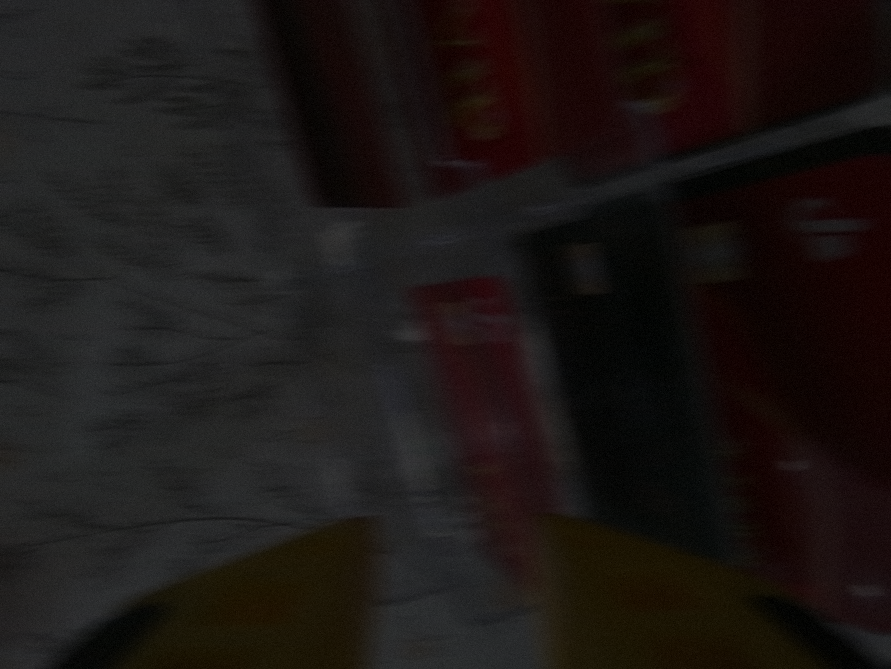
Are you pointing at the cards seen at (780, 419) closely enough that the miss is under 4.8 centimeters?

no

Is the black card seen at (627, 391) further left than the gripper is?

no

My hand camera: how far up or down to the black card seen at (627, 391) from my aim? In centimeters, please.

1.3 centimeters up

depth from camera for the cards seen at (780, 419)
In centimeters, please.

approximately 10.1 centimeters

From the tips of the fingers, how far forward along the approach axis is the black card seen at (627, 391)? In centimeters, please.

approximately 2.7 centimeters

